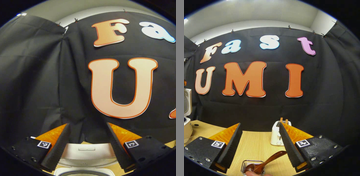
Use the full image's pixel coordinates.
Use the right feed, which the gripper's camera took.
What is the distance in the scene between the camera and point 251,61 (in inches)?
23.73

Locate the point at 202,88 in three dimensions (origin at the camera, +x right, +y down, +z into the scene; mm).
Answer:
(-690, -1, 547)

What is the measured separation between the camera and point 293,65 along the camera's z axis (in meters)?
0.620

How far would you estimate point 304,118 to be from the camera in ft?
2.041

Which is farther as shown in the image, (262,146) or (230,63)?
(230,63)

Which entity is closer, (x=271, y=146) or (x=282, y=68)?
(x=271, y=146)

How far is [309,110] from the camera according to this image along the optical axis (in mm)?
622

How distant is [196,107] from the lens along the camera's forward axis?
0.551m

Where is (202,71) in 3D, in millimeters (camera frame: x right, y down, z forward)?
(-727, -214, 569)

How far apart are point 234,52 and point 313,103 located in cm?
89.4

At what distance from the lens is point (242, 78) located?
22.68 inches

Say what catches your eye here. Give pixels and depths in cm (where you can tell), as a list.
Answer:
- white toaster (276, 133): 39.1 cm
- small wire chopstick holder (246, 163)
- wooden spoon (265, 162)

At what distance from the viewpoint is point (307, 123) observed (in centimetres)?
60.0

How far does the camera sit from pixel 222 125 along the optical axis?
0.557 metres

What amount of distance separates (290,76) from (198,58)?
1141 mm

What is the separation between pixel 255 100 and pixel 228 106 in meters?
0.249

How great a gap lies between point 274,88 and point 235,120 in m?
0.468
